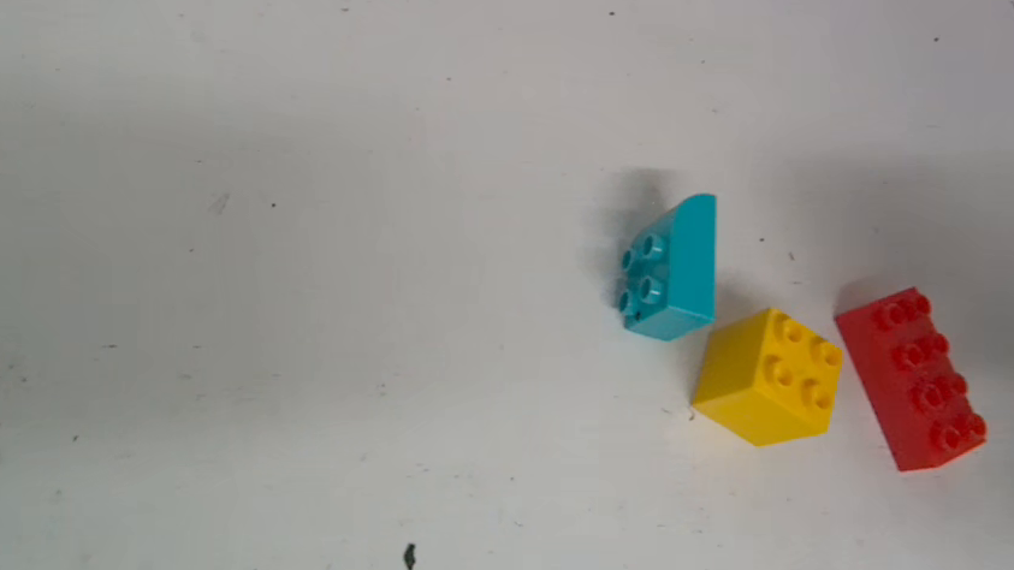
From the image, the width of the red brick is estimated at 1.5 inches.
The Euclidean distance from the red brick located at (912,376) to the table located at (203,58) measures 12.0 inches.
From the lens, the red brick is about 13.1 inches away.
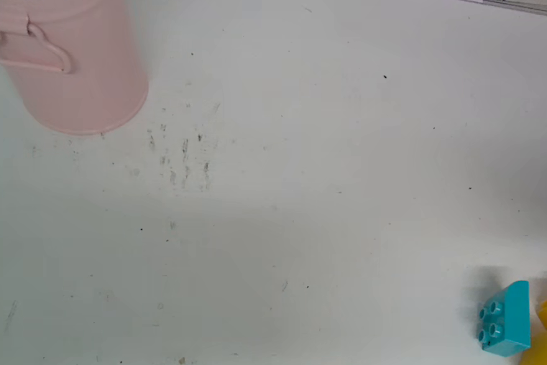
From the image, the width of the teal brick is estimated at 1.4 inches.
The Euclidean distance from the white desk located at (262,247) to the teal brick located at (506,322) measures 7.4 inches.
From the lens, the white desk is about 12.6 inches away.
